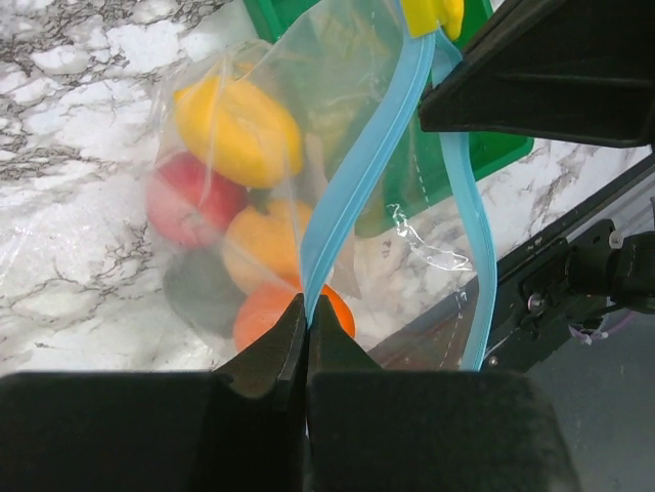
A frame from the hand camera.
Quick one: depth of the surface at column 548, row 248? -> 21.3 inches, roughly.
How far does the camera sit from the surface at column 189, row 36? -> It's about 14.3 inches away.
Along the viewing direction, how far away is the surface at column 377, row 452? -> Depth: 1.2 inches.
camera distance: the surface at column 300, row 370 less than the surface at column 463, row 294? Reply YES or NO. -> YES
